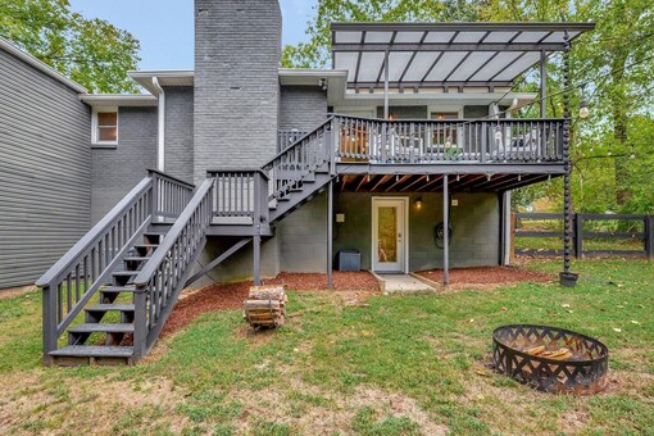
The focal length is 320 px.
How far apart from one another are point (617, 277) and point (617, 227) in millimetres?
9737

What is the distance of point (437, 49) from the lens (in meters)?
7.03

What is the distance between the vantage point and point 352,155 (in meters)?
6.50

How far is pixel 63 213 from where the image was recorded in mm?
8163

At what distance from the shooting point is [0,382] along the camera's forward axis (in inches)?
125

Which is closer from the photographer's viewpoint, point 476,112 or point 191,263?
point 191,263

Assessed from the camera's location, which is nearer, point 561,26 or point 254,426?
point 254,426

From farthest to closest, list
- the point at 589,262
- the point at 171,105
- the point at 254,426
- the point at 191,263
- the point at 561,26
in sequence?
1. the point at 589,262
2. the point at 171,105
3. the point at 561,26
4. the point at 191,263
5. the point at 254,426

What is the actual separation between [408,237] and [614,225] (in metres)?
12.7

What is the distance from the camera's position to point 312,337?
4.18m

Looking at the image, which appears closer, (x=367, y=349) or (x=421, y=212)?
(x=367, y=349)

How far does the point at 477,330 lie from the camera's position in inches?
171

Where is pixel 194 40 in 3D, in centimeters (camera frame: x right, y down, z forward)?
(-309, -414, 730)

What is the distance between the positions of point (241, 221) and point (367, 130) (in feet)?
10.9

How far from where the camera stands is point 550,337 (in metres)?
3.62

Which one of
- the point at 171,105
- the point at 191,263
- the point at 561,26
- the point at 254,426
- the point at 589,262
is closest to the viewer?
the point at 254,426

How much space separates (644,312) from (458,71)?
6503 millimetres

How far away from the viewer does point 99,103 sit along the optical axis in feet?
28.1

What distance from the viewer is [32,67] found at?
721 cm

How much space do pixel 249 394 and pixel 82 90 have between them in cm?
931

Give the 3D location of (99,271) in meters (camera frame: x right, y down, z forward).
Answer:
(-3.05, 0.70, 4.35)

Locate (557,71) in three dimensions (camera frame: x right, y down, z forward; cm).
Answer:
(1022, -657, 1415)

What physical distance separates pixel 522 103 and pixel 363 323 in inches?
348
